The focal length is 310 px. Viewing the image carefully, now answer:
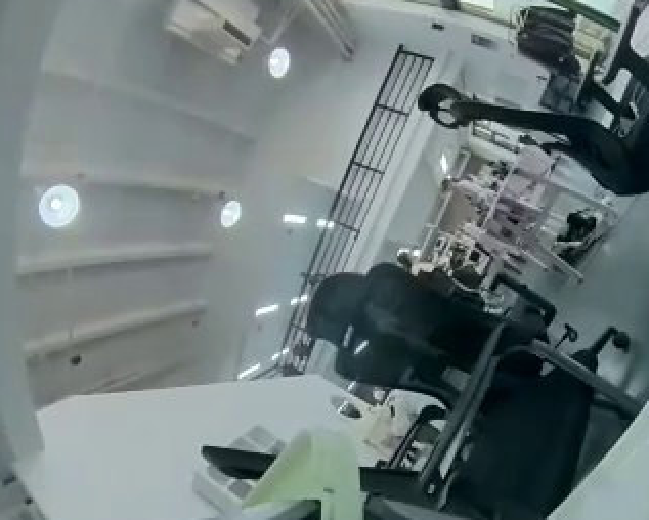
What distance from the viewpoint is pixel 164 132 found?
16.198 feet

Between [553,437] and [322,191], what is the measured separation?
6230 mm

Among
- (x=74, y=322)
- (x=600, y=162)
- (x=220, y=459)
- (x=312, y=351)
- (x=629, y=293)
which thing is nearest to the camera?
(x=220, y=459)

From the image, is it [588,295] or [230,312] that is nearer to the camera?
[588,295]

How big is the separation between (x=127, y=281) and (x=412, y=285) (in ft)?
19.672

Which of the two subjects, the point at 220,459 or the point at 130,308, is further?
the point at 130,308

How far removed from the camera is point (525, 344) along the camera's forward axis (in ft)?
1.582

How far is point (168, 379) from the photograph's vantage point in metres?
6.934

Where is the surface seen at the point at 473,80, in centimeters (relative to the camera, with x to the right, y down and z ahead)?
(268.3, -351.4, 539.1)

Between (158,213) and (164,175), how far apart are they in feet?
2.432

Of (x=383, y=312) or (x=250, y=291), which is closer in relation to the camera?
(x=383, y=312)

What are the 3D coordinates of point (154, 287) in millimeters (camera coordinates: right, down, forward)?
(-3477, 427, 5984)

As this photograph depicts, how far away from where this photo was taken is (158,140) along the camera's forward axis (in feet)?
16.146

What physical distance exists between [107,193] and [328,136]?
403.6 cm

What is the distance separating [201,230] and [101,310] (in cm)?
257.1

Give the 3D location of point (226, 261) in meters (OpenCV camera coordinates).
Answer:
(-2.224, -0.028, 7.007)

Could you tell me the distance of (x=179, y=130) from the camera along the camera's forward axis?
16.826 ft

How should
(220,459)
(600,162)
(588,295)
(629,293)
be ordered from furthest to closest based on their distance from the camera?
(588,295) → (629,293) → (600,162) → (220,459)

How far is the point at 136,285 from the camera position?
5588 millimetres

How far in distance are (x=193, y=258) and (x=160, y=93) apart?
11.067 ft

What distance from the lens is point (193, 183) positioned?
586.5 centimetres

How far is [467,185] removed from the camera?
3.924 metres

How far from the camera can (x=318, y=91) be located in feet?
20.151
